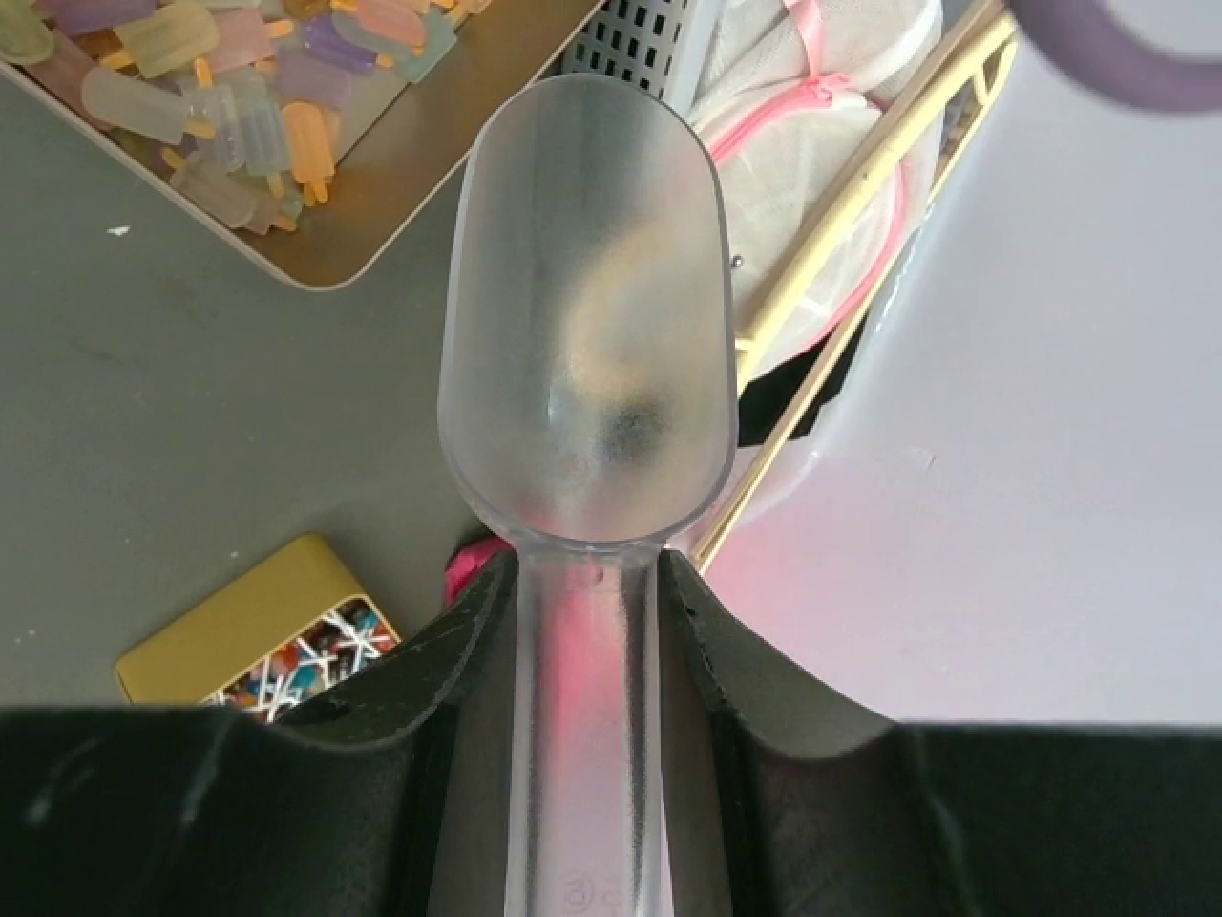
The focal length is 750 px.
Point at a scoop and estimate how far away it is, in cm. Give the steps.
Position in the image: (587, 400)
Opposite edges: (466, 495), (713, 495)
Size in the image = 713 - 466 = 247 px
Physical size: about 4.2 cm
Depth = focal length * physical size / size in the image = 750 * 4.2 / 247 = 12.8 cm
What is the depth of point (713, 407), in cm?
13.3
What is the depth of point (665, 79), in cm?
26.1
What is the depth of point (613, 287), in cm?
13.0
